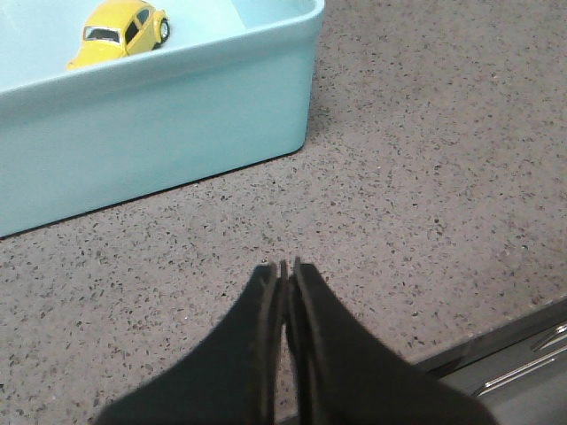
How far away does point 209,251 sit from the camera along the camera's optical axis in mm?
251

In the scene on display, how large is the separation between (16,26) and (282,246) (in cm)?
33.0

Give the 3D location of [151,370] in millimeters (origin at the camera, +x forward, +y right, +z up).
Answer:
(214, -65, -87)

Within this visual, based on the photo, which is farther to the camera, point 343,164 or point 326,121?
point 326,121

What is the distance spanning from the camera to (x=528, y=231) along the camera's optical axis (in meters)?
0.248

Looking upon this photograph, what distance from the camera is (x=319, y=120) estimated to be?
0.309 m

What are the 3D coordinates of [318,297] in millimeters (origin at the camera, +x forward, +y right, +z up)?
(98, 8, -24)

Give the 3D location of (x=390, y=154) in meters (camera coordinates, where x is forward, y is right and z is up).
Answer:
(0.287, 0.070, 0.025)

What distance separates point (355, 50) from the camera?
0.354 meters

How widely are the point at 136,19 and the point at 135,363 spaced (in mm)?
244

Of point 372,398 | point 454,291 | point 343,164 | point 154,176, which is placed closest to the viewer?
point 372,398

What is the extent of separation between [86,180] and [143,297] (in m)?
0.072

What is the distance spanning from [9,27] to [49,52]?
64mm

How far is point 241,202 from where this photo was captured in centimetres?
27.0

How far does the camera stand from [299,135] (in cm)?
27.8

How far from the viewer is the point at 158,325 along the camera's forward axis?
22.7 cm

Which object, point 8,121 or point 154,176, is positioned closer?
point 8,121

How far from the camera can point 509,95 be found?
314 mm

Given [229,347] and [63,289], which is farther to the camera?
[63,289]

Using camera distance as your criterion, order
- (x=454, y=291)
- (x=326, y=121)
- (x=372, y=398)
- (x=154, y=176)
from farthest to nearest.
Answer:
(x=326, y=121)
(x=154, y=176)
(x=454, y=291)
(x=372, y=398)

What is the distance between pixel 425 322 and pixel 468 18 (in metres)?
0.275

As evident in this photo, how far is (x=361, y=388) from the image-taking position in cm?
6.3

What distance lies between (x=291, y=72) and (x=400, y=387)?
0.190 m
